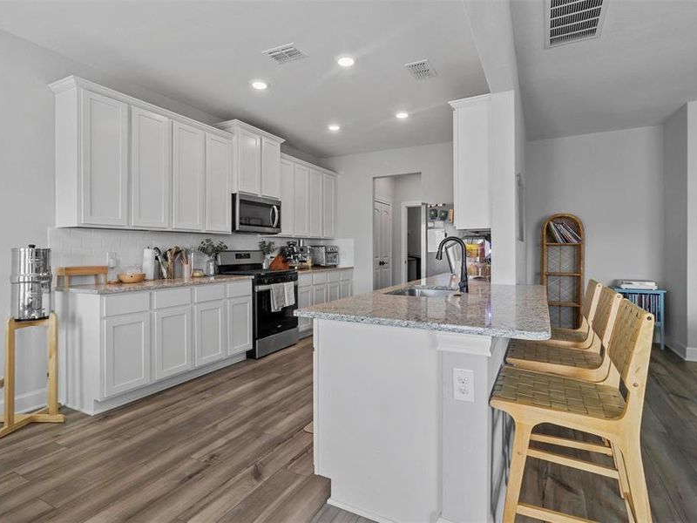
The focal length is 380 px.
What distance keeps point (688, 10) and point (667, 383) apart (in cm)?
285

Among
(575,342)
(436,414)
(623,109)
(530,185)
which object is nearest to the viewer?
(436,414)

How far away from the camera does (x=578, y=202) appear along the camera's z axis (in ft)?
16.4

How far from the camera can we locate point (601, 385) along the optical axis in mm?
1578

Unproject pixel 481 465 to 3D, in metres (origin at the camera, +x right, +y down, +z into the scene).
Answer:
(0.49, 0.75, 1.39)

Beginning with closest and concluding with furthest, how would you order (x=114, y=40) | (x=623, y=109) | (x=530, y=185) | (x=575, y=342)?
(x=575, y=342) → (x=114, y=40) → (x=623, y=109) → (x=530, y=185)

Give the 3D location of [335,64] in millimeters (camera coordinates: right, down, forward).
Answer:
(-99, -1613, 3111)

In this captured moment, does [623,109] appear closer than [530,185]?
Yes

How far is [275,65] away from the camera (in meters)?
3.14

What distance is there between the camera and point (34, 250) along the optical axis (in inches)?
103

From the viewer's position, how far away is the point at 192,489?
6.16ft

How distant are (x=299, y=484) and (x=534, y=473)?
3.99 ft

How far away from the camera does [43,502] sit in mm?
1818

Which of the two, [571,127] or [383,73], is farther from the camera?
[571,127]

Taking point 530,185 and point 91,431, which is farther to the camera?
point 530,185

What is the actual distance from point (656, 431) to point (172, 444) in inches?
120

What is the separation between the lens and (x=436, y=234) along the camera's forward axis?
490 cm

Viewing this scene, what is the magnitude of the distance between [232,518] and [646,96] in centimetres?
487

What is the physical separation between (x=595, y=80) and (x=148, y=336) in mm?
4430

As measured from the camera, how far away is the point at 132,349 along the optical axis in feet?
9.60

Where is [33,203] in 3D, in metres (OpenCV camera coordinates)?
(-2.31, -0.43, 2.88)

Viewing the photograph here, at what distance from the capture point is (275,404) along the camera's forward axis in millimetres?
2880

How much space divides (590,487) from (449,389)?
108 cm
